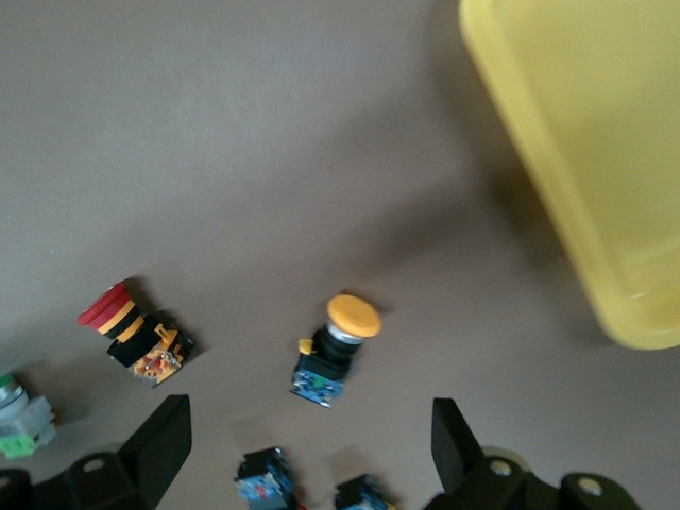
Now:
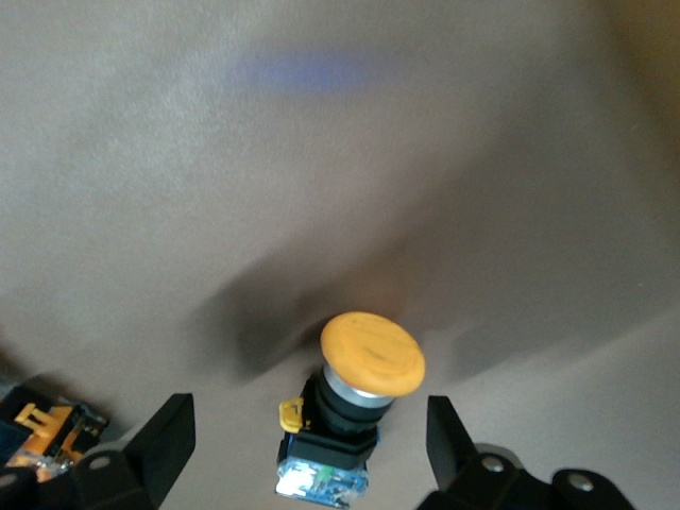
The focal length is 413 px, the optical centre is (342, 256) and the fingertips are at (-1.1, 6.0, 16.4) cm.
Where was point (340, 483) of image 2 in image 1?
[327, 389]
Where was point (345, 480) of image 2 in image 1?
[330, 388]
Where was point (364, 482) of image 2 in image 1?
[341, 390]
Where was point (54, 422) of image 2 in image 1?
[170, 336]
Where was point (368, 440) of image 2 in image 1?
[346, 364]
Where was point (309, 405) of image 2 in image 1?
[316, 342]
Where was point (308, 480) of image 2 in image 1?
[309, 385]
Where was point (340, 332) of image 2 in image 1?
[338, 303]
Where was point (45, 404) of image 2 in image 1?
[165, 326]
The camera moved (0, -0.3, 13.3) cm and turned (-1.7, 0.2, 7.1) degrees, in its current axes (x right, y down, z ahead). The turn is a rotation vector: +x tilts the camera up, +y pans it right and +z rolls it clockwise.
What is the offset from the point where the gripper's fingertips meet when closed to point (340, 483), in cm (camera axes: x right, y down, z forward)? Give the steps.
Match in image 1: (327, 389)
Lens distortion: small
Corrected for the turn = (327, 389) rotated by (1.7, -0.2, -7.1) degrees = (341, 377)
Disparity in y = 377 − 483 = -106 px
Pixels from centre = 377 − 256 = 121 px
Depth = (focal length × move down − pixels from centre × move ahead) ÷ disparity = (413 × (-0.3) − 121 × 13.3) ÷ (-106) = (-123.9 − 1609.3) ÷ (-106) = -1733.2 ÷ (-106) = 16.4 cm
Right of the camera = (x − centre x) × depth ÷ focal length = (340 − 342) × 16.4 ÷ 413 = -0.1 cm
Down from the camera = (y − centre y) × depth ÷ focal length = (483 − 256) × 16.4 ÷ 413 = 9.0 cm
Offset = (right, down, depth) − fingertips = (-0.1, 9.0, 16.4) − (-1.1, 6.0, 16.4) = (1.0, 3.0, 0.0) cm
Between the fingers? no
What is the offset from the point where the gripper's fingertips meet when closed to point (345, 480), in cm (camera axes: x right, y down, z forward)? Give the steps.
Match in image 1: (330, 388)
Lens distortion: small
Corrected for the turn = (330, 388) rotated by (1.7, -0.2, -7.1) degrees = (344, 375)
Disparity in y = 375 − 480 = -105 px
Pixels from centre = 375 − 256 = 119 px
Depth = (focal length × move down − pixels from centre × move ahead) ÷ disparity = (413 × (-0.3) − 119 × 13.3) ÷ (-105) = (-123.9 − 1582.7) ÷ (-105) = -1706.6 ÷ (-105) = 16.3 cm
Right of the camera = (x − centre x) × depth ÷ focal length = (345 − 342) × 16.3 ÷ 413 = 0.1 cm
Down from the camera = (y − centre y) × depth ÷ focal length = (480 − 256) × 16.3 ÷ 413 = 8.8 cm
Offset = (right, down, depth) − fingertips = (0.1, 8.8, 16.3) − (-1.1, 6.0, 16.4) = (1.2, 2.8, -0.1) cm
Between the fingers? no
